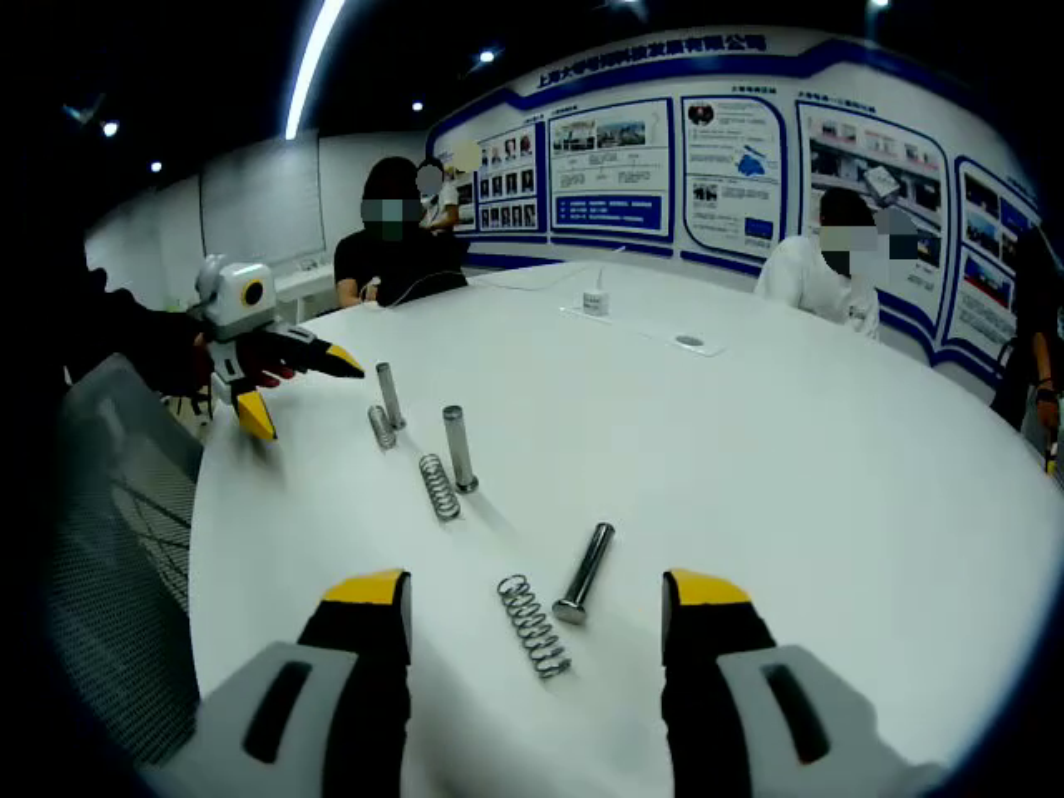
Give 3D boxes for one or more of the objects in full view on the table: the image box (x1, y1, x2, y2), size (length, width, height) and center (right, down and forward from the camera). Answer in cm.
metal pin: [552, 522, 615, 625]; [5.8, 1.3, 1.6]; [2.8, 8.3, 15.3] cm

